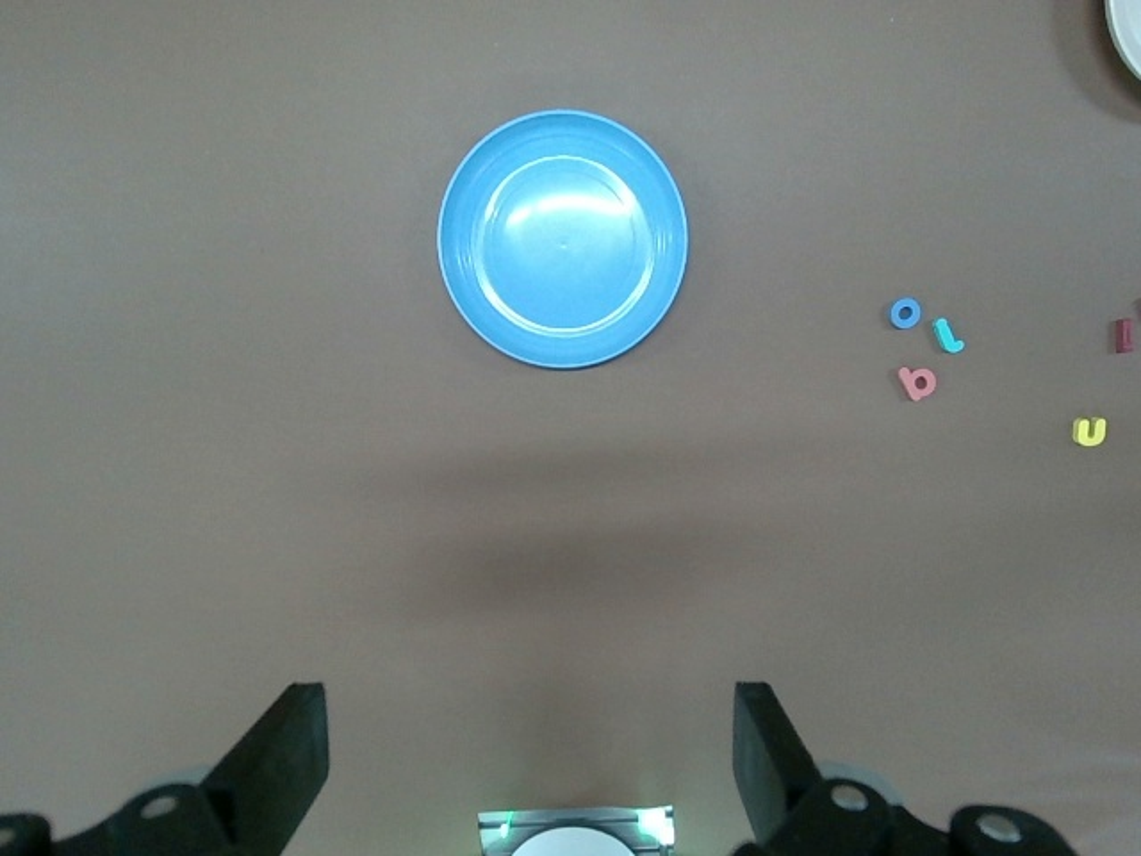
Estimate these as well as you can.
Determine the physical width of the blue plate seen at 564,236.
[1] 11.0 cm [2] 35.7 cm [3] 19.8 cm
[3]
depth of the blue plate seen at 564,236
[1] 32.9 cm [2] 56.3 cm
[2]
